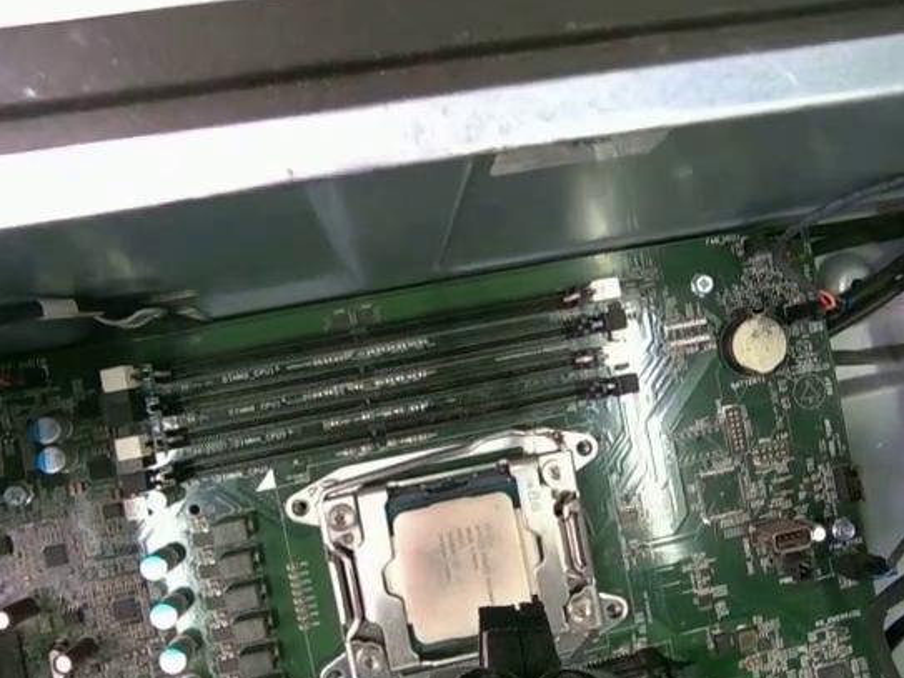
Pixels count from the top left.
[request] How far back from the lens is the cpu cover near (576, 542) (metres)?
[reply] 0.21 metres
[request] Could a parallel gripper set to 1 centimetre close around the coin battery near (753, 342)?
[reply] no
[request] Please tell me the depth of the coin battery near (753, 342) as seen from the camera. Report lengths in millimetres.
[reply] 224 millimetres
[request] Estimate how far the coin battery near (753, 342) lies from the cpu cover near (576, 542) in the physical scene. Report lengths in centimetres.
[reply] 9 centimetres
